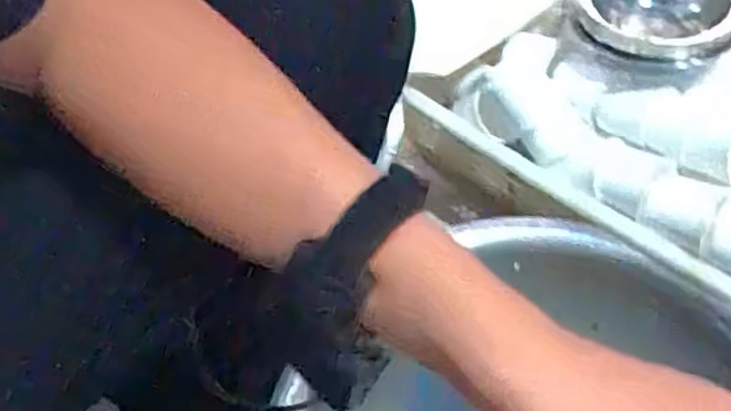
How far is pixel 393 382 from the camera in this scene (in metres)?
0.65

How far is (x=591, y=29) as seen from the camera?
0.76 m

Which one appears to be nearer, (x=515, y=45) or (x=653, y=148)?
(x=653, y=148)

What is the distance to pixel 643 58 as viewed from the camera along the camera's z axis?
2.423ft

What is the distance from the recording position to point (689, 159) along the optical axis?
2.352ft

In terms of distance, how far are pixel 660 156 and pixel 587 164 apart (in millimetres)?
69

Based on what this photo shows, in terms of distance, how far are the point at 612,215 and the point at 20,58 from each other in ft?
1.90

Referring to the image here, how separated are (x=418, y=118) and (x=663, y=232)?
0.28m

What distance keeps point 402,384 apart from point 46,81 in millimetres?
419

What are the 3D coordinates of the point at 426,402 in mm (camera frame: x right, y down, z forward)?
(50, 160, 640)

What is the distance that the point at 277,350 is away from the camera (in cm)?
53.8

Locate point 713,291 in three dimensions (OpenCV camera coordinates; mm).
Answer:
(312, 75, 690)

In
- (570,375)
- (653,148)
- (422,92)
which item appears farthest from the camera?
(422,92)

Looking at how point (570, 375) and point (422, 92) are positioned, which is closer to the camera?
point (570, 375)

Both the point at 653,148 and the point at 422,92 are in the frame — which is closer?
the point at 653,148

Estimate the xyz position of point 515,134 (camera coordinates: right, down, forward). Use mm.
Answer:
(161, -78, 809)

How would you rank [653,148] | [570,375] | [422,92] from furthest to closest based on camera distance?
[422,92] > [653,148] > [570,375]

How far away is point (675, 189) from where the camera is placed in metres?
0.71

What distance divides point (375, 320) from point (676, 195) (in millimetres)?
496

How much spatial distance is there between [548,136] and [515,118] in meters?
0.05

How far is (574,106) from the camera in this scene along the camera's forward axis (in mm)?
805

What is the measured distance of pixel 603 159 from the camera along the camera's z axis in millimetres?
753

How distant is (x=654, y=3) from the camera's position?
31.99 inches
